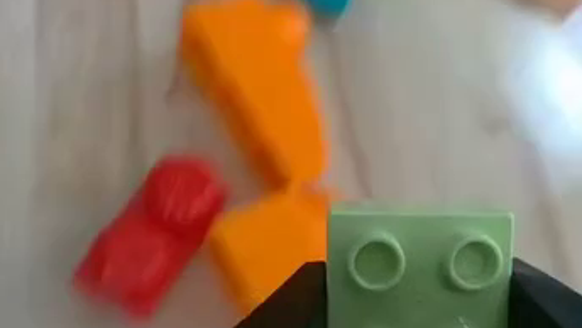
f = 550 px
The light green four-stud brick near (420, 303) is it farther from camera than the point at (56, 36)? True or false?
false
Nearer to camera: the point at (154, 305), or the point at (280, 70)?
the point at (154, 305)
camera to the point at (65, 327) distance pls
about 219mm
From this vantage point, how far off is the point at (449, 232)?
about 88mm
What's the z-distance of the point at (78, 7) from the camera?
about 279mm
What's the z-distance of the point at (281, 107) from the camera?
about 248mm
